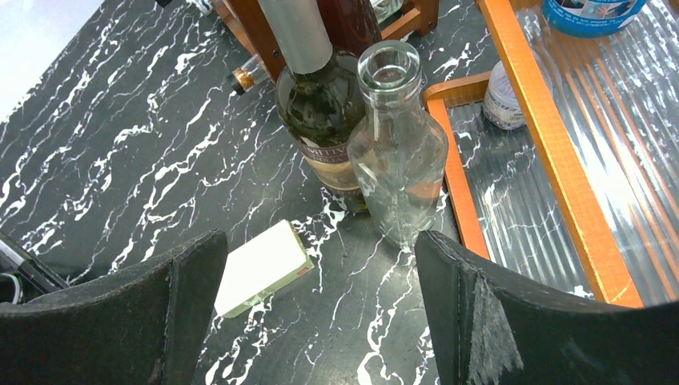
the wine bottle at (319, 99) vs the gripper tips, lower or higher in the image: higher
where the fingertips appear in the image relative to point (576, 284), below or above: above
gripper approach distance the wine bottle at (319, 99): 4.3 inches
